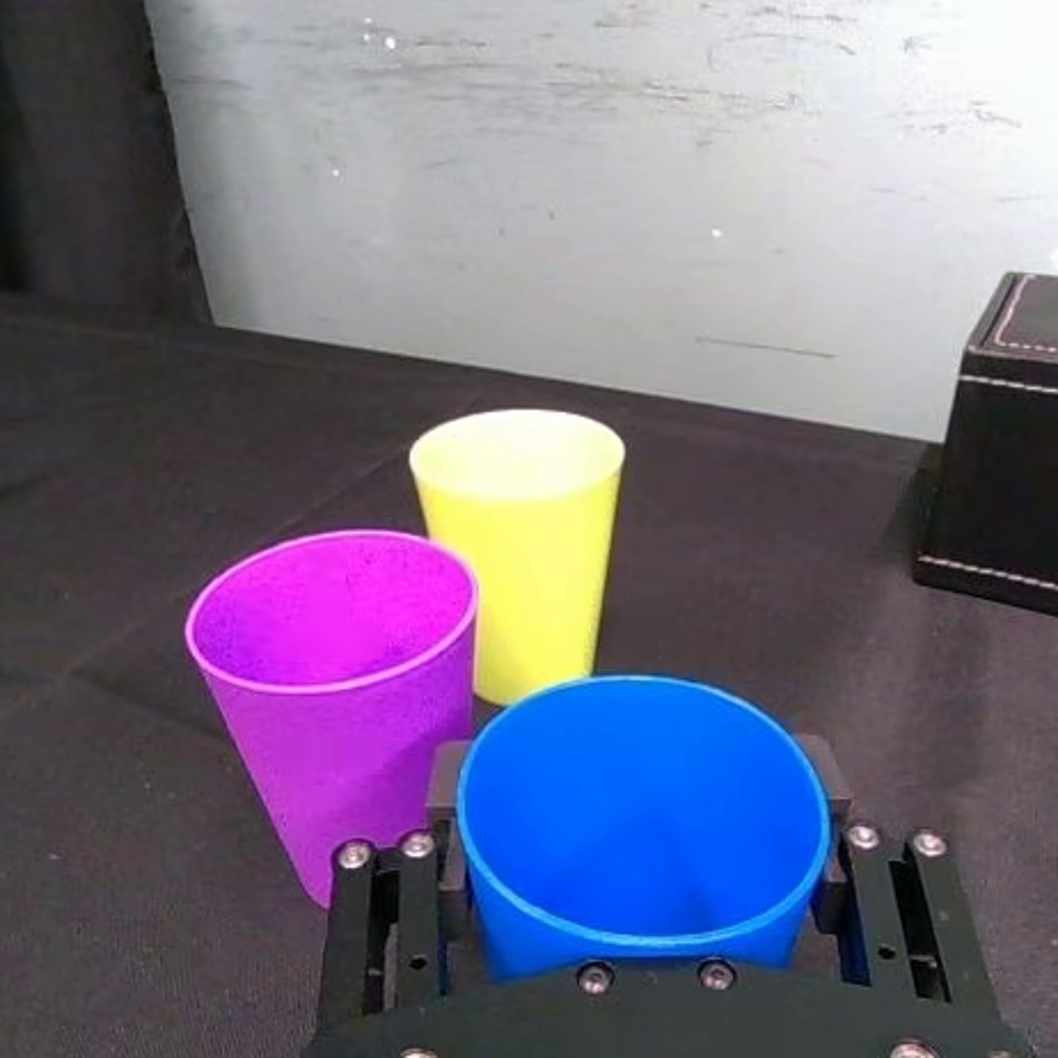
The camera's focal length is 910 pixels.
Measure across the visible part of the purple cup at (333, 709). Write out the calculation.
True size ≈ 5.8 cm
Opposite edges: (238, 755), (470, 644)
Apparent size = √((470 − 238)² + (755 − 644)²) = 257 px
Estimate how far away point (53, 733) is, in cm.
28.3
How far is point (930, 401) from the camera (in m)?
0.710
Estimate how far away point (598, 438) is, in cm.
28.1
